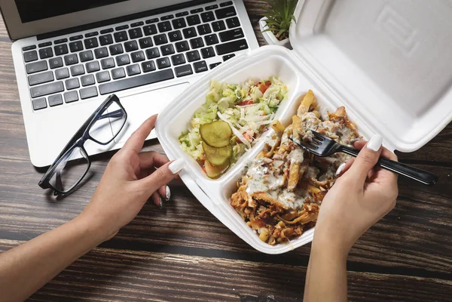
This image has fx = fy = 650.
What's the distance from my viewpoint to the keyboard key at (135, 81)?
0.798 meters.
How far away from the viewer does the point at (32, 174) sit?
0.781 meters.
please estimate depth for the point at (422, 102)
0.709 meters.
